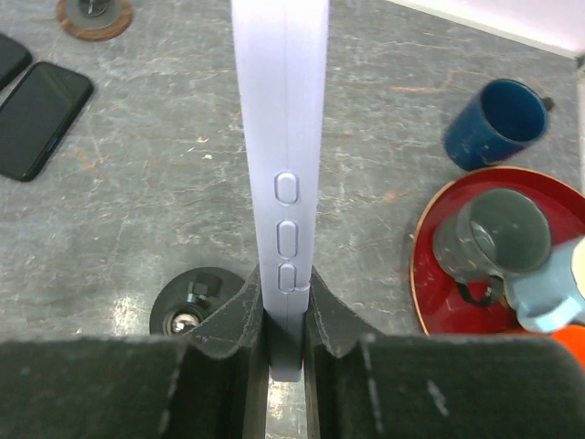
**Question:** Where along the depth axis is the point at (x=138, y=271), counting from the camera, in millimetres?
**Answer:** 382 mm

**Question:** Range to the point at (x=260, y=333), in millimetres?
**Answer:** 85 mm

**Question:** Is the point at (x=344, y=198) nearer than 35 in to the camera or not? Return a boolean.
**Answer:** True

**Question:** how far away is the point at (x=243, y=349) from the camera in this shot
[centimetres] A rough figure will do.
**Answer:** 6 cm

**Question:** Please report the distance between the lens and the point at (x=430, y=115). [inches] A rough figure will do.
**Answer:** 20 in

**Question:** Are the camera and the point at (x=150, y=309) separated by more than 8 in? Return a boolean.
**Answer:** True

